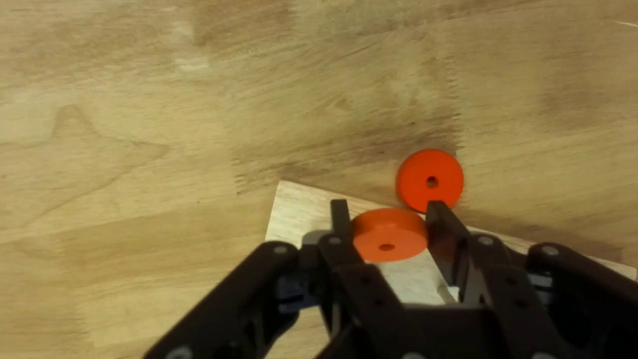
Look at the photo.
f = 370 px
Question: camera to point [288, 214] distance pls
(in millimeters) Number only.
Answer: 218

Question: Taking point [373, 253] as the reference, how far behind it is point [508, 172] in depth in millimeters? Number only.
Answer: 46

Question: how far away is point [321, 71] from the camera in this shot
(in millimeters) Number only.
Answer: 207

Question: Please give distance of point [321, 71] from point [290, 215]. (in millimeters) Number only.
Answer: 85

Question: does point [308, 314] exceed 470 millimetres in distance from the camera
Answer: Nope.

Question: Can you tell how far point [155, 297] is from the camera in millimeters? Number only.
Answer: 225

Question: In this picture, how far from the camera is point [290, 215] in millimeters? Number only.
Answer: 218

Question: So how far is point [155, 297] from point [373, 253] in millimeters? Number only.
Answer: 143

